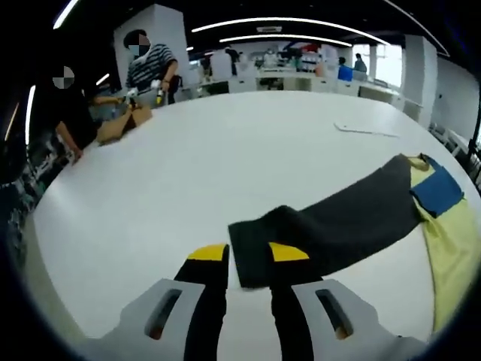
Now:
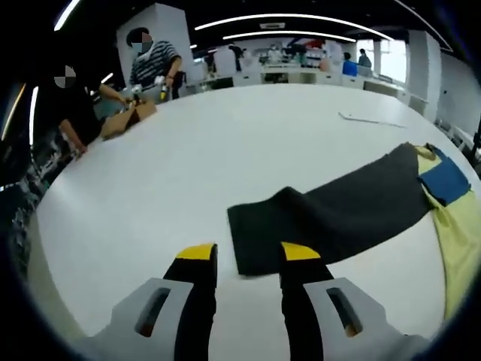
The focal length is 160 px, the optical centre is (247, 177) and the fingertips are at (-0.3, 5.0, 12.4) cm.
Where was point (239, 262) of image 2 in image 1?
[240, 276]
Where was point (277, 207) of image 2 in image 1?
[273, 225]
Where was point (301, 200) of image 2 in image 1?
[296, 218]
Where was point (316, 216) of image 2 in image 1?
[311, 233]
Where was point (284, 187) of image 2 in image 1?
[279, 206]
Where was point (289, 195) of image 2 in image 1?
[285, 214]
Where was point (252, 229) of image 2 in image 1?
[250, 246]
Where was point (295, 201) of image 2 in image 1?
[291, 220]
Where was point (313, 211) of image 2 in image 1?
[308, 229]
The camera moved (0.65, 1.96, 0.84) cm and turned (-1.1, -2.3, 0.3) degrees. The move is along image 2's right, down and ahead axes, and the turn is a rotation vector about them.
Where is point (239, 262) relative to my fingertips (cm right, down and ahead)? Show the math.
Same point in image 1: (240, 276)
Lens distortion: too large to triangulate
Depth by eye ~ 14.2 cm
Right of the camera ~ -0.8 cm
Down from the camera ~ 8.3 cm
From the fingertips = (right, down, depth) - fingertips = (-0.8, 8.3, 14.2) - (-0.3, 5.0, 12.4) = (-0.5, 3.3, 1.8) cm
Between the fingers? no
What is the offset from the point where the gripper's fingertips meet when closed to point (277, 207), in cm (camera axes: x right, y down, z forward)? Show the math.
Same point in image 1: (273, 225)
Lens distortion: too large to triangulate
Depth by eye ~ 18.6 cm
Right of the camera = (x - centre x) * depth / focal length = (277 - 247) * 18.6 / 160 = 3.5 cm
Down from the camera = (y - centre y) * depth / focal length = (207 - 177) * 18.6 / 160 = 3.5 cm
From the fingertips = (right, down, depth) - fingertips = (3.5, 3.5, 18.6) - (-0.3, 5.0, 12.4) = (3.8, -1.5, 6.2) cm
Between the fingers? no
